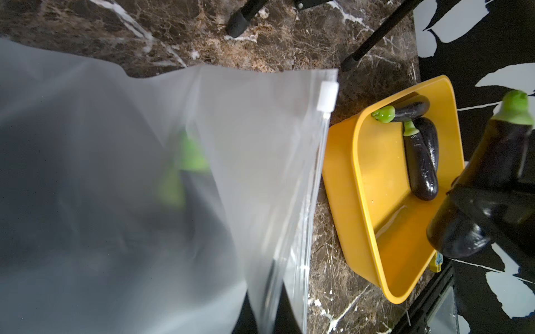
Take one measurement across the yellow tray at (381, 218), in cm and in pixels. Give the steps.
Physical span ≈ 25.2 cm
Edges: (380, 101), (421, 274)
Apparent span = √((421 − 380)² + (274 − 101)²) = 178 px
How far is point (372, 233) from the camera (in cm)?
21.9
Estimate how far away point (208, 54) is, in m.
0.200
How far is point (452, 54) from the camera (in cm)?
47.4
